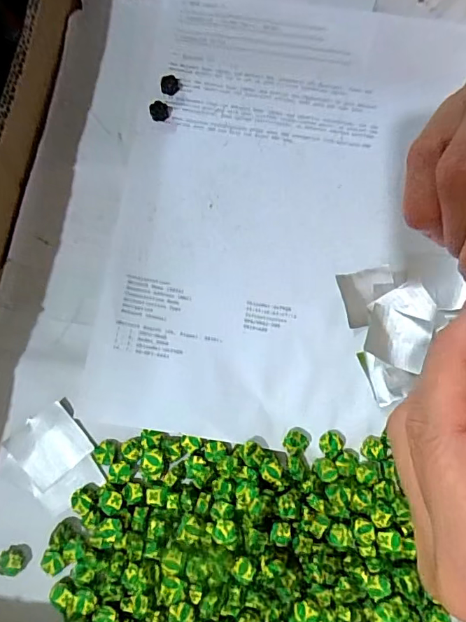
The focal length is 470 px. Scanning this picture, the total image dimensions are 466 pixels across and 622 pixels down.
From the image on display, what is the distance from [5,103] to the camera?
0.804 ft

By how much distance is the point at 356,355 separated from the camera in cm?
27.7

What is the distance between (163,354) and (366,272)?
0.440 feet

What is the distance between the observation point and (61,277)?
280mm

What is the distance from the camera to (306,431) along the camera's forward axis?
0.857 feet

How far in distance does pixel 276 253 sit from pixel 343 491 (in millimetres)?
142

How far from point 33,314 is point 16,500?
0.105m

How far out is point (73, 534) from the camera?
0.232 m

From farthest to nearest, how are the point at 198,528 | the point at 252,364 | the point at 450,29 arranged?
the point at 450,29
the point at 252,364
the point at 198,528

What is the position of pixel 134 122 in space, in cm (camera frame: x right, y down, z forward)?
(-6.4, -12.1, 30.6)

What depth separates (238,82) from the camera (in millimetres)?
322

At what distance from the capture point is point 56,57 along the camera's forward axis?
291 mm

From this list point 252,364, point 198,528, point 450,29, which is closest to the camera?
point 198,528

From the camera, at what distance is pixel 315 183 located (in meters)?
0.303

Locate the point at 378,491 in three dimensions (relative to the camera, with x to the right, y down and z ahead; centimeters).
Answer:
(7.8, 9.7, 25.2)

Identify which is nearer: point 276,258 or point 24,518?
point 24,518

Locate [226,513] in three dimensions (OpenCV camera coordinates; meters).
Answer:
(-0.004, 0.104, 0.234)

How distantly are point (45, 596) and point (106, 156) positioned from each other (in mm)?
255

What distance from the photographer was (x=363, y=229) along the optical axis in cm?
29.9

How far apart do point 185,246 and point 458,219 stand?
0.566ft

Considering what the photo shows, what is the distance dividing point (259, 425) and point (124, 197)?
0.162 meters

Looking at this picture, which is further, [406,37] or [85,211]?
[406,37]

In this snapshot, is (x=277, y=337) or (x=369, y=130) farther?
(x=369, y=130)
